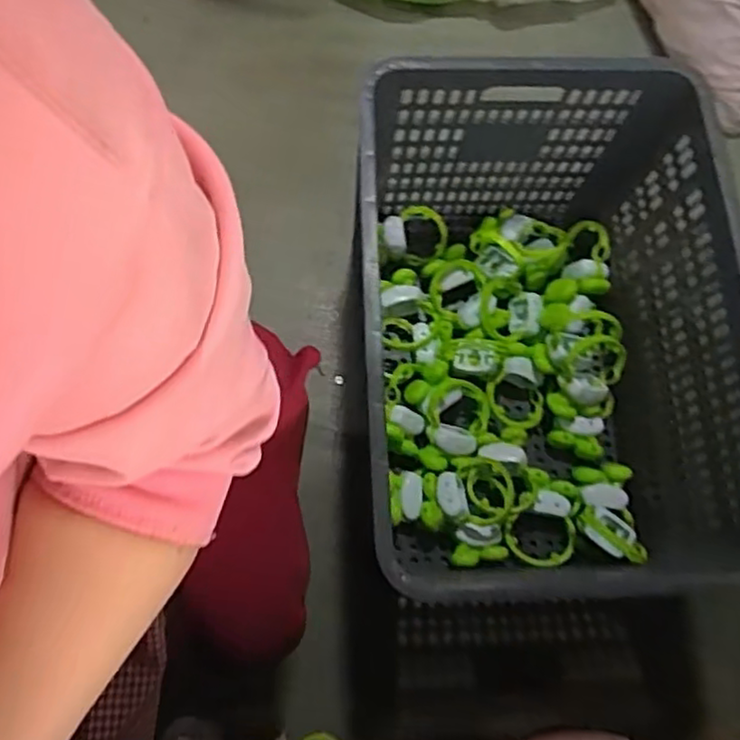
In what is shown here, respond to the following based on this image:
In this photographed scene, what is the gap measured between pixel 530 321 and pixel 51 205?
97.9 cm

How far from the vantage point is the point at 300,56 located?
4.016ft

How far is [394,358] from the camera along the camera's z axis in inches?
41.67

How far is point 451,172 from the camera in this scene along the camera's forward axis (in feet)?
3.35

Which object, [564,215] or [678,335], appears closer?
[678,335]

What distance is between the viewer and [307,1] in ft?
4.08

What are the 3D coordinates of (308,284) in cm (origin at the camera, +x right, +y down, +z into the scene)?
(-9.8, -13.7, 108.6)

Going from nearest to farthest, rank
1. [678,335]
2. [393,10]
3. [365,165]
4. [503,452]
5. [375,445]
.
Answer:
[375,445] → [365,165] → [678,335] → [503,452] → [393,10]

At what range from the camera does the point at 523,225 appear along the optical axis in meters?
1.09

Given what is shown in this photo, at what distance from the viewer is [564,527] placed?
1.01 metres

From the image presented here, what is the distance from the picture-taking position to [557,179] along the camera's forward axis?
104.9 centimetres

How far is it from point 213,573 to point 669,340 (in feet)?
2.08

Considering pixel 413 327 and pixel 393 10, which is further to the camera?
pixel 393 10

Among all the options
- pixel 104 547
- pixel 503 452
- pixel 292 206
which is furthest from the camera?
pixel 292 206

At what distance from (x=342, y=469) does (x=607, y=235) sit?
0.54 meters

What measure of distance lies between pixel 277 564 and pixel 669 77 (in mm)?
717

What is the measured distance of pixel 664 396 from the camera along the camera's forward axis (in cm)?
89.9

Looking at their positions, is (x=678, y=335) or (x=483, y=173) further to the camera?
(x=483, y=173)

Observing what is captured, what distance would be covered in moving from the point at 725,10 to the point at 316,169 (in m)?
0.73

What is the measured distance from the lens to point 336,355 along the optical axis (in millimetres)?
1078

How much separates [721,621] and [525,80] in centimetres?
74.8

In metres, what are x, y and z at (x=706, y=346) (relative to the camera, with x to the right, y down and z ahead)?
(0.397, -0.029, 0.813)

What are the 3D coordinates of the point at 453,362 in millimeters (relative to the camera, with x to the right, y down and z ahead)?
(126, -12, 1033)
